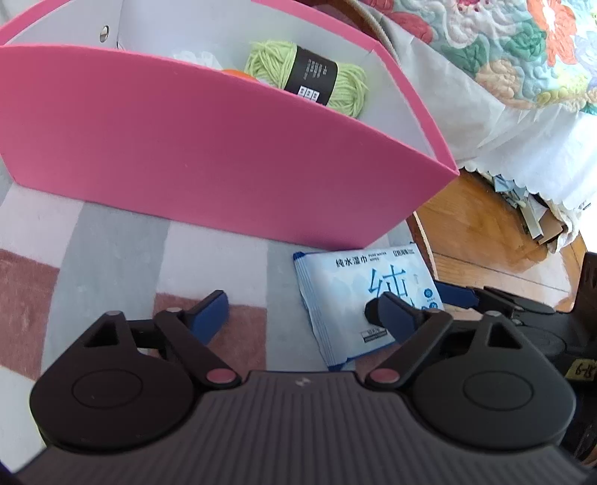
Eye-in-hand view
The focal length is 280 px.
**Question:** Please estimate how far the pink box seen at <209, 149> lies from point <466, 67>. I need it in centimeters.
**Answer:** 31.6

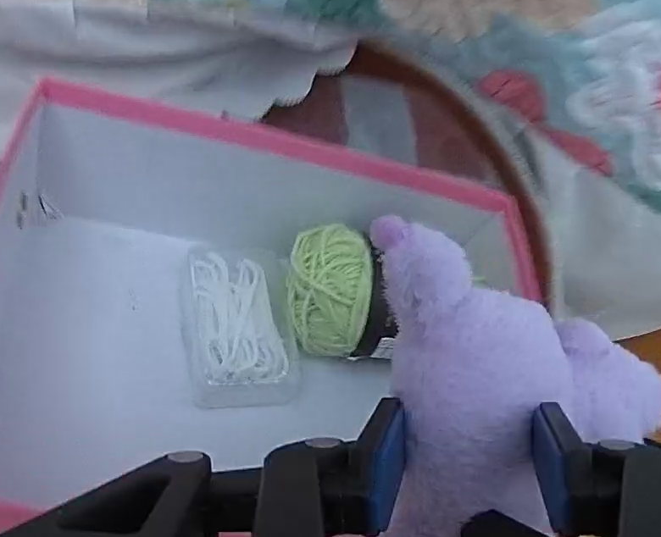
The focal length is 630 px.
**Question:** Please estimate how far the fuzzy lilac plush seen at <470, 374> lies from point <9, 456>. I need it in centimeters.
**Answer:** 26.2

